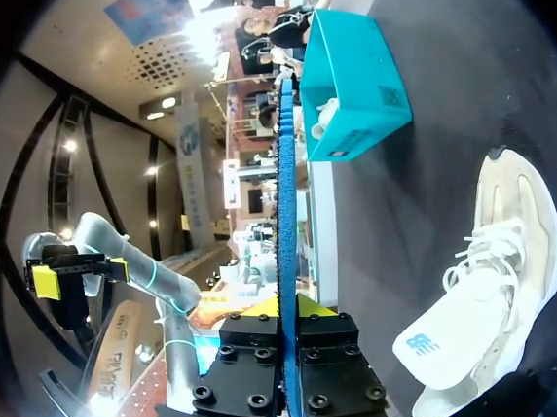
The spot at pixel 205,320 and the spot at pixel 440,324: distance, in cm?

As the crow flies, the spot at pixel 205,320 to the spot at pixel 440,324 is 488.6 cm.

Say which is nearer to the lens: the spot at pixel 372,272 or the spot at pixel 310,148.

The nearer to the camera, of the spot at pixel 372,272 and the spot at pixel 310,148, is the spot at pixel 372,272.

Please compare the spot at pixel 205,320 and the spot at pixel 440,324 and say which is nearer to the camera.

Looking at the spot at pixel 205,320 and the spot at pixel 440,324, the camera sits closer to the spot at pixel 440,324.

the spot at pixel 288,353 further from lens than the spot at pixel 325,204

no

distance from camera to the spot at pixel 384,123, in cm?

From the lens, the spot at pixel 384,123 is about 31.8 cm away.

